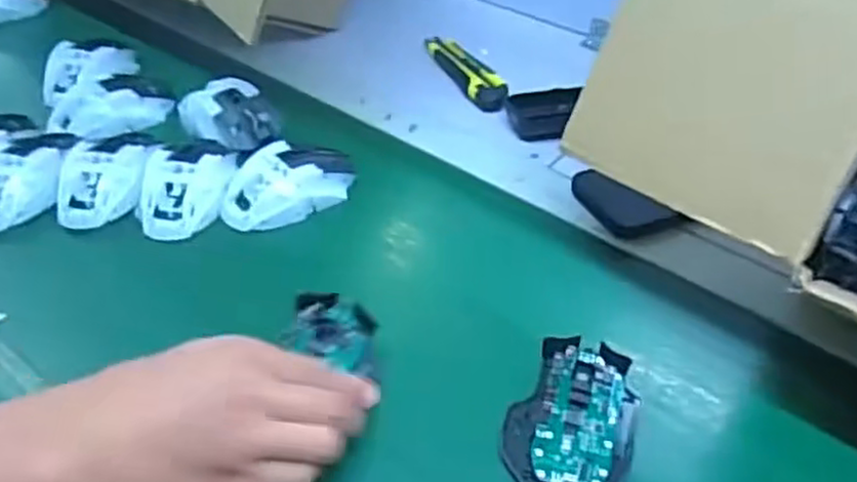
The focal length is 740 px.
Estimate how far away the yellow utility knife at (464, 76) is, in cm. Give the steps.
Edges: (426, 38), (501, 108)
Actual size parallel to the image plane ≈ 10.8 cm
Size in pixels = √((501 - 426)² + (108 - 38)²) = 103 px
Depth = focal length × actual size / size in pixels = 740 × 10.8 / 103 = 77.6 cm
